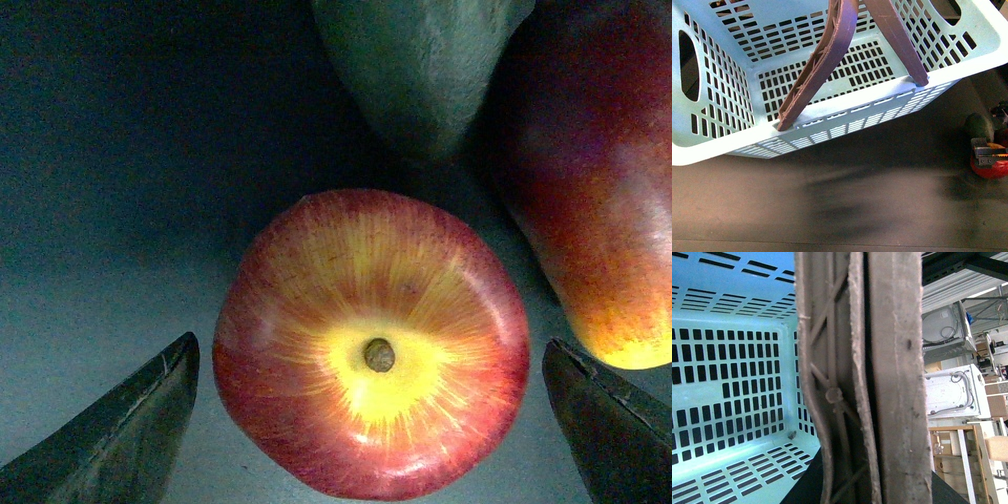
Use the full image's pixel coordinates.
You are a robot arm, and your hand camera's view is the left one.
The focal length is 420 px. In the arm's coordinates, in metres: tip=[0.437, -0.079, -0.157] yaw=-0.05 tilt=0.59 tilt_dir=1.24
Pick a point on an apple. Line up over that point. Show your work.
Apple: pixel (372, 347)
Spot straight below the gripper: (369, 350)
Gap right in the picture ≈ -0.003 m
Gap up in the picture ≈ 0.003 m
Picture right, in the arm's axes = (cos(yaw), sin(yaw)) = (cos(-0.05), sin(-0.05)) = (0.999, -0.050)
Picture up, in the arm's axes = (-sin(yaw), cos(yaw)) = (0.050, 0.999)
Move = gap right * picture right + gap up * picture up = -0.003 * (0.999, -0.050) + 0.003 * (0.050, 0.999) = (-0.003, 0.003) m
Goal = tip + move = (0.437, -0.079) + (-0.003, 0.003) = (0.434, -0.076) m
Distance to move = sqrt((-0.003)^2 + 0.003^2) = 0.004 m
Already lined up (within 0.02 m)? 0.004 < 0.02, so yes
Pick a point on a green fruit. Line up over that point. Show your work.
Green fruit: pixel (420, 63)
Spot straight below the gripper: (369, 350)
Gap right in the picture ≈ 0.011 m
Gap up in the picture ≈ 0.071 m
Picture right, in the arm's axes = (cos(yaw), sin(yaw)) = (cos(-0.05), sin(-0.05)) = (0.999, -0.050)
Picture up, in the arm's axes = (-sin(yaw), cos(yaw)) = (0.050, 0.999)
Move = gap right * picture right + gap up * picture up = 0.011 * (0.999, -0.050) + 0.071 * (0.050, 0.999) = (0.015, 0.070) m
Goal = tip + move = (0.437, -0.079) + (0.015, 0.070) = (0.452, -0.009) m
Distance to move = sqrt(0.015^2 + 0.070^2) = 0.072 m
Already lined up (within 0.02 m)? 0.072 >= 0.02, so no
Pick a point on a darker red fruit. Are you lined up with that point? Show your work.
Darker red fruit: pixel (588, 189)
Spot straight below the gripper: (369, 350)
Gap right in the picture ≈ 0.057 m
Gap up in the picture ≈ 0.041 m
Picture right, in the arm's axes = (cos(yaw), sin(yaw)) = (cos(-0.05), sin(-0.05)) = (0.999, -0.050)
Picture up, in the arm's axes = (-sin(yaw), cos(yaw)) = (0.050, 0.999)
Move = gap right * picture right + gap up * picture up = 0.057 * (0.999, -0.050) + 0.041 * (0.050, 0.999) = (0.059, 0.038) m
Goal = tip + move = (0.437, -0.079) + (0.059, 0.038) = (0.496, -0.041) m
Distance to move = sqrt(0.059^2 + 0.038^2) = 0.070 m
Lined up (within 0.02 m)? 0.070 >= 0.02, so no
